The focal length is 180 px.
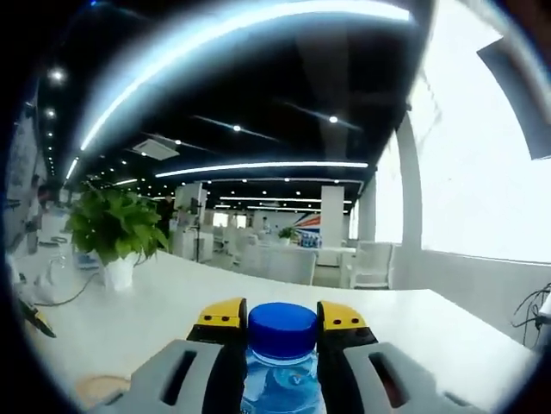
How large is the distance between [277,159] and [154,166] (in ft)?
11.632

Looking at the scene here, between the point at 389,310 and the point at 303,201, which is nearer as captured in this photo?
the point at 389,310

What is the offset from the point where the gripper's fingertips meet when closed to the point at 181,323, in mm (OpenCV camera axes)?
(-267, 224, 217)

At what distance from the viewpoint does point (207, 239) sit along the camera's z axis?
408.6 cm

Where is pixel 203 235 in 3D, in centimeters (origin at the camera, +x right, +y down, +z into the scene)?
(-187.0, 54.1, 400.7)

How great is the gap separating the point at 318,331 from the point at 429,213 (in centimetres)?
211.4

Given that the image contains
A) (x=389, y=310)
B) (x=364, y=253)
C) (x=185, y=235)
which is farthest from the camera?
(x=185, y=235)

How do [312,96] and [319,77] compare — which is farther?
[312,96]

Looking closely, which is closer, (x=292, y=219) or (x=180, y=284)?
(x=180, y=284)

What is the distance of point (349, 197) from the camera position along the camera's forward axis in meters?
5.250

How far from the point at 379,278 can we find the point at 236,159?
3730mm

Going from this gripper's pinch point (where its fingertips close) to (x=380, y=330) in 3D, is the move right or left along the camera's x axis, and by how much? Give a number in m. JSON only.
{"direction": "right", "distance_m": 0.257}

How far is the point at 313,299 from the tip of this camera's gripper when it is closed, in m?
0.619

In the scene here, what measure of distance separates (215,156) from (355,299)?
161.62 inches

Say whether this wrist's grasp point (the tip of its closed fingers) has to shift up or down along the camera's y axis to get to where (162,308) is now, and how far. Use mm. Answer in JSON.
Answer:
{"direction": "down", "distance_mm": 220}

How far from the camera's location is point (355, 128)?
287.7cm

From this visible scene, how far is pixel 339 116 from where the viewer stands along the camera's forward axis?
2.662m

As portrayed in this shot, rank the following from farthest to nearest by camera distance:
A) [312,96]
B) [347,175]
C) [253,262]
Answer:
[347,175] → [312,96] → [253,262]

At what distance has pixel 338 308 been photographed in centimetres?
8.5

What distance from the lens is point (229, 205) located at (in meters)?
5.195

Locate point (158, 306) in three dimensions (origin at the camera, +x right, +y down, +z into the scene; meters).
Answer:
(-0.361, 0.275, 0.387)

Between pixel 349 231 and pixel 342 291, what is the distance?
4.746m

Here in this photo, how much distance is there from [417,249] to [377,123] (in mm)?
2245

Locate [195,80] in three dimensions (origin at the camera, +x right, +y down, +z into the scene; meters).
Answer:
(-1.239, -1.872, 1.877)

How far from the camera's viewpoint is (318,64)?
67.82 inches

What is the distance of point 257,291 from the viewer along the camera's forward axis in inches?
28.28

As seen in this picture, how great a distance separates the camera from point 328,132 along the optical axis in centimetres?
307.5
